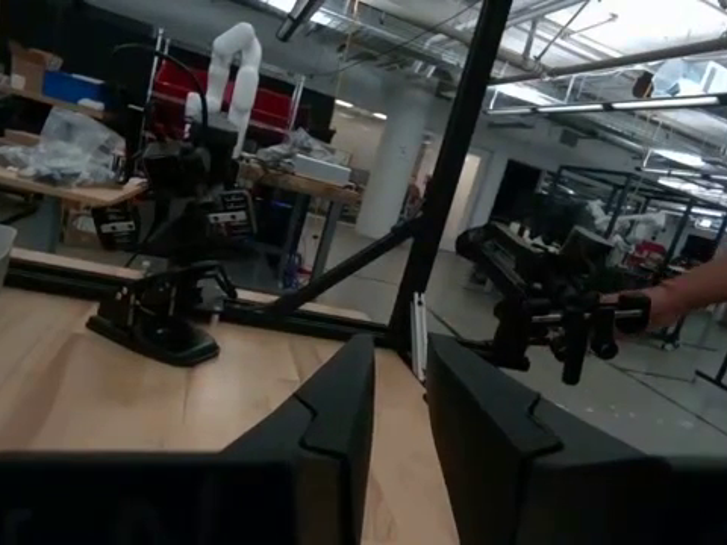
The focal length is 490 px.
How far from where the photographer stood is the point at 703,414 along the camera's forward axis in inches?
139.15

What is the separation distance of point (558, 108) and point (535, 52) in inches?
24.05

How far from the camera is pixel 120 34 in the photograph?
13.202ft

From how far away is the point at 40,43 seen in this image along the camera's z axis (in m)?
3.837

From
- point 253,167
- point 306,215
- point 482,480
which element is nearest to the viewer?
point 482,480

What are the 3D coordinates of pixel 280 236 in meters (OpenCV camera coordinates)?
(-0.568, -0.244, 3.382)

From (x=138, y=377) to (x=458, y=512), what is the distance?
523mm

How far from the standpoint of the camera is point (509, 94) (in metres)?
5.265

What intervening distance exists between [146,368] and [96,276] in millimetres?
262

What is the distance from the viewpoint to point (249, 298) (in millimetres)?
853

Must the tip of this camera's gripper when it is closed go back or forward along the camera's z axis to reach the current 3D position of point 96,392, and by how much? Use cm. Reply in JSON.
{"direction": "forward", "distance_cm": 37.2}

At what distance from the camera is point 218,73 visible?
2276 millimetres

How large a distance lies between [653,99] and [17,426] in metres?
5.685

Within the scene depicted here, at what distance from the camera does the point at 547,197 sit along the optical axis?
5.053m

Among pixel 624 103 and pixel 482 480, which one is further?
pixel 624 103

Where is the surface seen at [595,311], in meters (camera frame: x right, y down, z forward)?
(0.341, 0.057, 0.717)

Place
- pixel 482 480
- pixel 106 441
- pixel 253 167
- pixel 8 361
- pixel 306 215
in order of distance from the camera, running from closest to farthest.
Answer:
pixel 482 480 < pixel 106 441 < pixel 8 361 < pixel 253 167 < pixel 306 215

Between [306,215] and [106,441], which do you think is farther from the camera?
[306,215]

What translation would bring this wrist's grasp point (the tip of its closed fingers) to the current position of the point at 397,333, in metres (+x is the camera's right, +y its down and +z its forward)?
(0.048, 0.086, 0.736)

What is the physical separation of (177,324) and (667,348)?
5629mm

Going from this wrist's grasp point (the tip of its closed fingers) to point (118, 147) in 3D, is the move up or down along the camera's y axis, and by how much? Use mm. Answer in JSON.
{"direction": "up", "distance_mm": 529}

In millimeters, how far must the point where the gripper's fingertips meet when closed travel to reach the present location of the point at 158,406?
453

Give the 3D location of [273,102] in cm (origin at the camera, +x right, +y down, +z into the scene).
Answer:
(-70.2, -132.5, 381.9)

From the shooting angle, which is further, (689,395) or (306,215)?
(689,395)

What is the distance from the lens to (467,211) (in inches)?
202.06

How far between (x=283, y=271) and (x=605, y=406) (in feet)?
7.507

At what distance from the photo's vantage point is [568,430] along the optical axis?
6.4 cm
